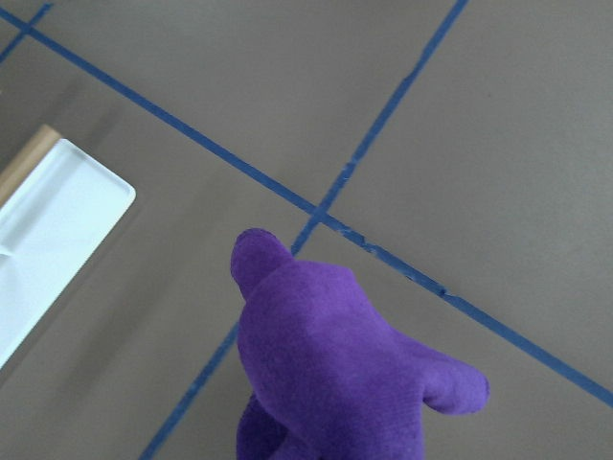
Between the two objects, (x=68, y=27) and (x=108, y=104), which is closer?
(x=108, y=104)

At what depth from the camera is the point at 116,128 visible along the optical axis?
0.453 meters

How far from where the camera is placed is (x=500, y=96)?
0.419 m

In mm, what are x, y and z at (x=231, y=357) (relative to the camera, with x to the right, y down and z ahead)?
(-66, 111, 381)

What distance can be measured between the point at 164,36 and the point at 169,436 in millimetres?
398

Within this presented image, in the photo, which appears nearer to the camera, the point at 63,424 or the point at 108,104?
the point at 63,424

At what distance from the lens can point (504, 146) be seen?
0.406 meters

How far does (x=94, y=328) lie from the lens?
40.0 centimetres

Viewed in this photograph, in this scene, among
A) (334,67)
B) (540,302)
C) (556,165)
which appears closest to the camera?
(540,302)

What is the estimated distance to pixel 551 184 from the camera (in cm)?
39.2

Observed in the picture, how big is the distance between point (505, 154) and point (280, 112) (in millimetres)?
216

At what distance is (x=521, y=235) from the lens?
382 millimetres

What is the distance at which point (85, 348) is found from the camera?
396mm

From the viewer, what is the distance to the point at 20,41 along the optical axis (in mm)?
498

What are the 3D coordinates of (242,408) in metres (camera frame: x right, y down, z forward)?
(-0.054, 0.150, 0.368)

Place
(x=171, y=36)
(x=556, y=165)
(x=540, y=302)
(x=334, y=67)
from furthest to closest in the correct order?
(x=171, y=36)
(x=334, y=67)
(x=556, y=165)
(x=540, y=302)

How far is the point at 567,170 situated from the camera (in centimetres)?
39.4

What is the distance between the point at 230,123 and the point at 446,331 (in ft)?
0.921

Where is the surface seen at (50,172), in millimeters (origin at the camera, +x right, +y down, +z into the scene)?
(-260, -57, 447)

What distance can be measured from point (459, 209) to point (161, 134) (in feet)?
0.975

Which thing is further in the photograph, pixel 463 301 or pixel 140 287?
pixel 140 287

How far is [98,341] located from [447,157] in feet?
1.175

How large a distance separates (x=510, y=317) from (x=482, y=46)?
0.262 meters
